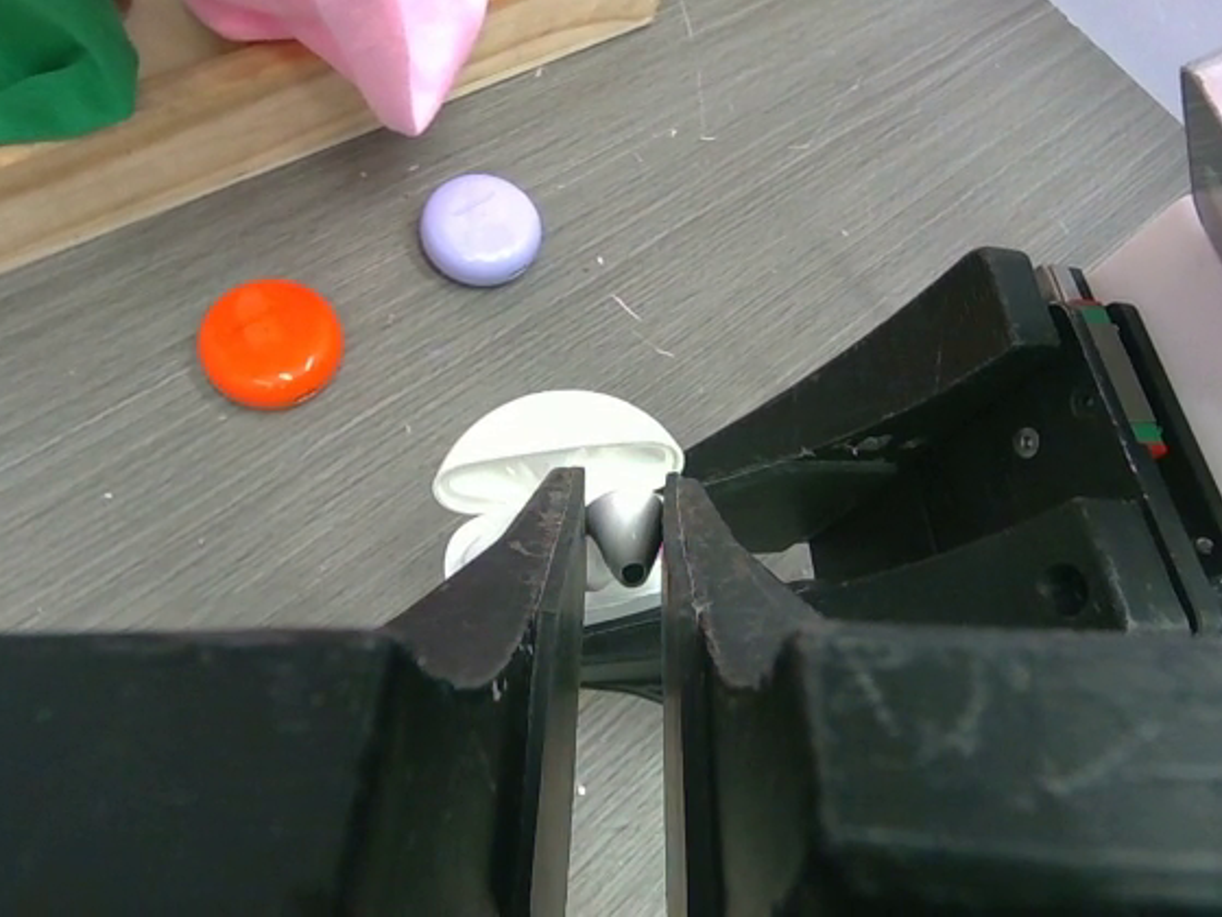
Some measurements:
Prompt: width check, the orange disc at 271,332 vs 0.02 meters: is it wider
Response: yes

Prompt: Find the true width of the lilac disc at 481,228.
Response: 0.047 meters

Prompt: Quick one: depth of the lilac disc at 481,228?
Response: 0.343 meters

